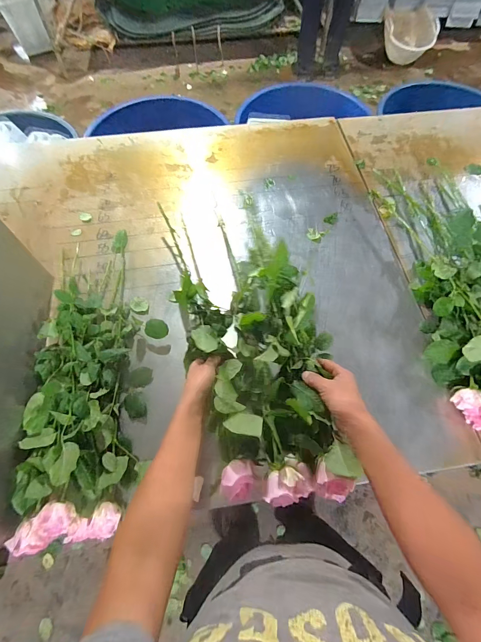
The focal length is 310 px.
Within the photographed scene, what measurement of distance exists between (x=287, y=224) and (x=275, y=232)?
40 mm

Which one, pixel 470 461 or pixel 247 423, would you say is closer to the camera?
pixel 247 423

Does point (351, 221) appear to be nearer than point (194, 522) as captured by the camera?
Yes

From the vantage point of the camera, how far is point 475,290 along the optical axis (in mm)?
642

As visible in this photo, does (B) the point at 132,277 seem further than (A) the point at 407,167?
No

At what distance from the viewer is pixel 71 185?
32.35 inches

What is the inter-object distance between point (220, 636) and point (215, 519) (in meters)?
1.038

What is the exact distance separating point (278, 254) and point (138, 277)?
0.332 m

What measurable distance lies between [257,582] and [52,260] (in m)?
0.721

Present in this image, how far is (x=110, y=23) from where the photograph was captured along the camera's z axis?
1.999 meters

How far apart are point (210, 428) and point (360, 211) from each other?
652 millimetres

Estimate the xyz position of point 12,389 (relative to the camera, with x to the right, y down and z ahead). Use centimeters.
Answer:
(-38.7, 11.5, 52.8)

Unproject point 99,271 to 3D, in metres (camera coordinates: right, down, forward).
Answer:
(-0.318, -0.112, 0.702)

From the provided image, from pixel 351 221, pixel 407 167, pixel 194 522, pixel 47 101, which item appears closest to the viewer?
pixel 351 221

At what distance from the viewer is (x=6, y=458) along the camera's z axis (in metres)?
0.472

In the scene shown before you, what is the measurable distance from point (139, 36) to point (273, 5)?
0.932 meters

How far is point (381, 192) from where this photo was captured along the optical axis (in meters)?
0.843

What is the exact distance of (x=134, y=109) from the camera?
4.437 feet

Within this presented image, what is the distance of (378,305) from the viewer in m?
0.688

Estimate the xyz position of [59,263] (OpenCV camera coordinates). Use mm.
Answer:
(-413, -130, 711)

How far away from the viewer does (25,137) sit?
1.242 m

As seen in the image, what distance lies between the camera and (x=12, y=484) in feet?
1.583

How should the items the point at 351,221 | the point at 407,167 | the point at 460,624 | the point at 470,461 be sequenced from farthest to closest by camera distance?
the point at 407,167 > the point at 351,221 > the point at 470,461 > the point at 460,624
